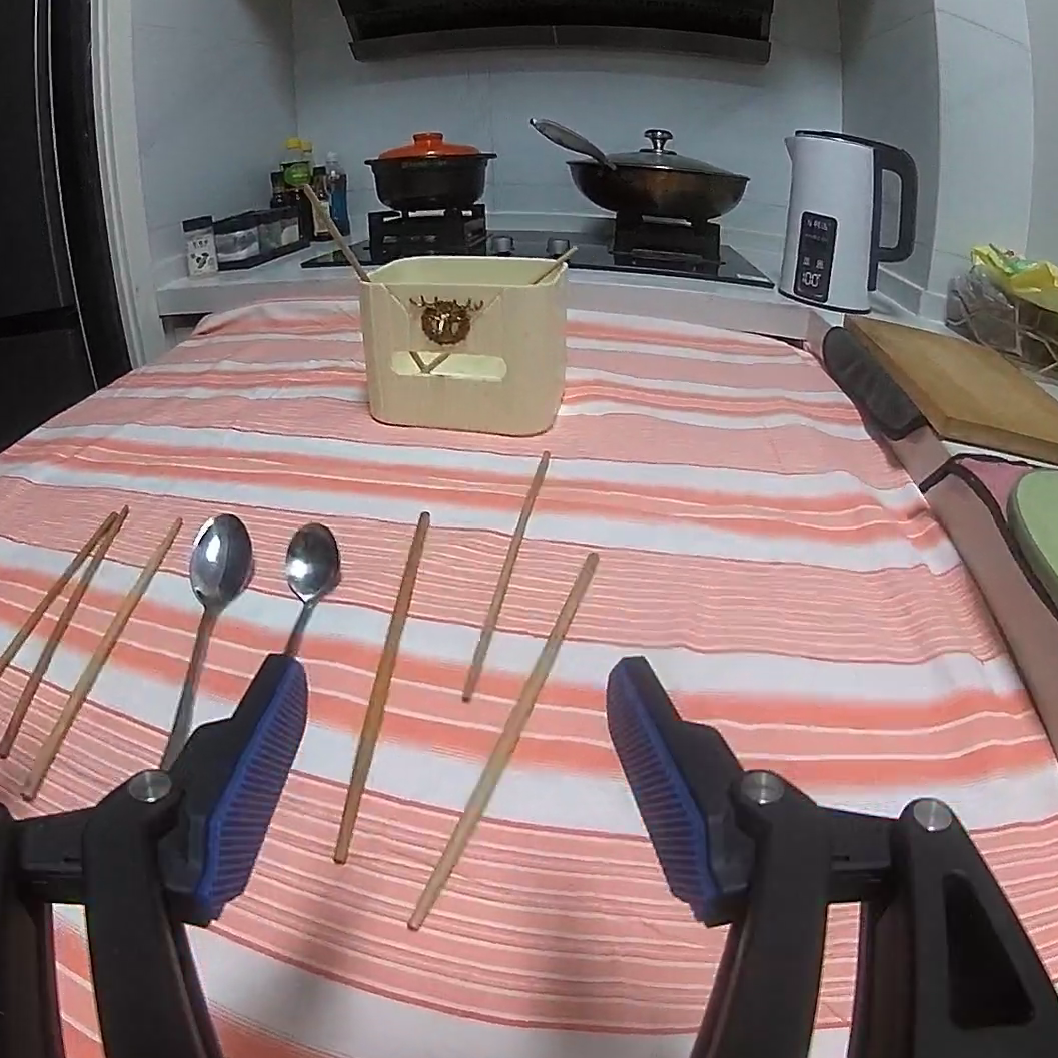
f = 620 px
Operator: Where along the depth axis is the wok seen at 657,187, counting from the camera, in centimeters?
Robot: 83.6 cm, roughly.
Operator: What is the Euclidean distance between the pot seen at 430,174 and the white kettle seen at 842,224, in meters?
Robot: Close to 0.683 m.
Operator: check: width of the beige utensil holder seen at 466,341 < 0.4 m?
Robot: yes
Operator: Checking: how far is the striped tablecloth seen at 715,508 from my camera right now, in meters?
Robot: 0.393 m from the camera.
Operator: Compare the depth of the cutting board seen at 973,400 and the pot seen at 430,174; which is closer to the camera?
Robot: That would be the cutting board.
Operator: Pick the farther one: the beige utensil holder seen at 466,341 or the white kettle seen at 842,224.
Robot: I'd go with the white kettle.
